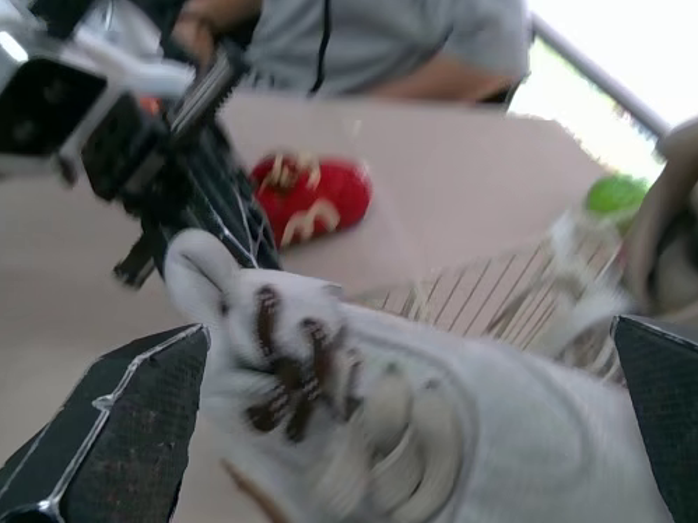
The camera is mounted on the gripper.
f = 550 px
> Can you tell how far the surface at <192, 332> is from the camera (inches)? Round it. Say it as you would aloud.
four inches
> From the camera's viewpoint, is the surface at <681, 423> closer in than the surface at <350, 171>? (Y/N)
Y
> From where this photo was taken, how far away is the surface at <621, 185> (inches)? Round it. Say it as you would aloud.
twenty-four inches
